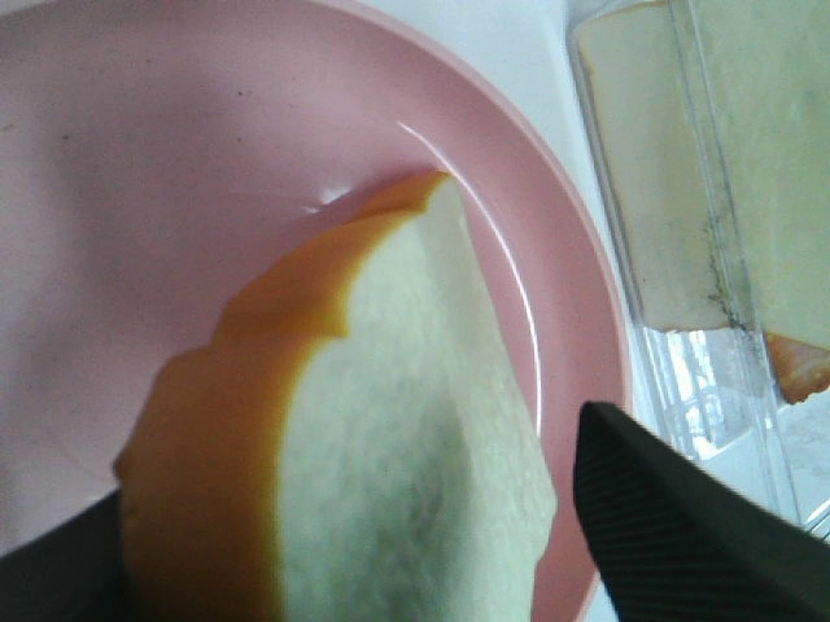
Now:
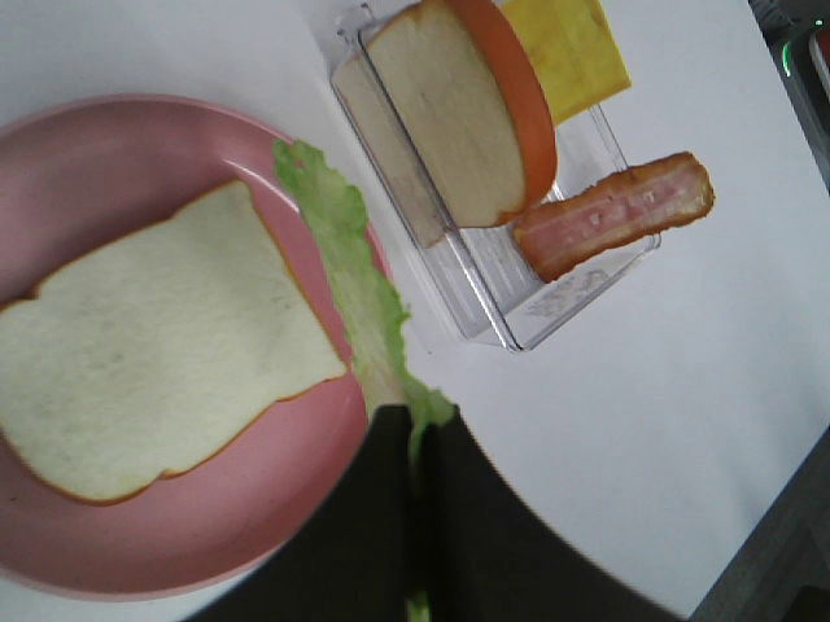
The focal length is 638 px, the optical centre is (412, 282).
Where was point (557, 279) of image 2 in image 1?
[802, 400]
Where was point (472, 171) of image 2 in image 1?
out of view
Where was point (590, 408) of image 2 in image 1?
hidden
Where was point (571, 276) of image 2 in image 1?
[827, 402]
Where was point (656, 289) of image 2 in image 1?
out of view
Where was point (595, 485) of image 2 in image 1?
out of view
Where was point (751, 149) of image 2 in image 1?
out of view
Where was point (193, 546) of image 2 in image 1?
out of view
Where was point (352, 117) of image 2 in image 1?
[595, 104]
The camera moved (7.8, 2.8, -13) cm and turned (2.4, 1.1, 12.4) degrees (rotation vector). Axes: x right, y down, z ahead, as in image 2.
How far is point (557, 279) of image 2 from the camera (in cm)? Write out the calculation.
In image 1: (802, 400)
Lens distortion: small
Without the rotation = (802, 400) rotated by (-2.4, -1.1, -12.4) degrees = (807, 341)
Disparity in x = 807 - 557 = 250 px
Pixels from centre = 807 - 412 = 395 px
Depth = (focal length * move right - pixels from centre * move ahead) / disparity = (638 * 7.8 - 395 * (-13)) / 250 = (4976.4 - (-5135)) / 250 = 10111.4 / 250 = 40.4 cm
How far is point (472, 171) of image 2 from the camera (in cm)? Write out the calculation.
In image 1: out of view, so can't triangulate
Estimated depth ~ 28.5 cm
